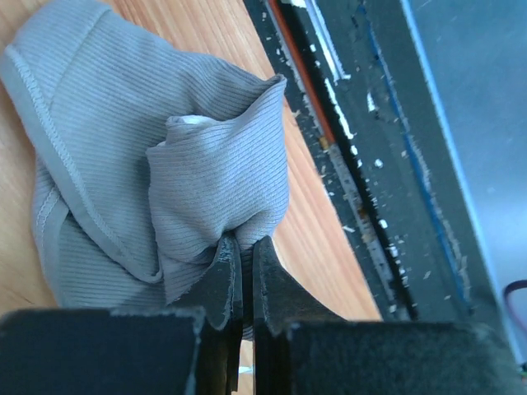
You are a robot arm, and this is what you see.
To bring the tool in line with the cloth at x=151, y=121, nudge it left.
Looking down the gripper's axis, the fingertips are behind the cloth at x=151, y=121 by 1.2 inches.
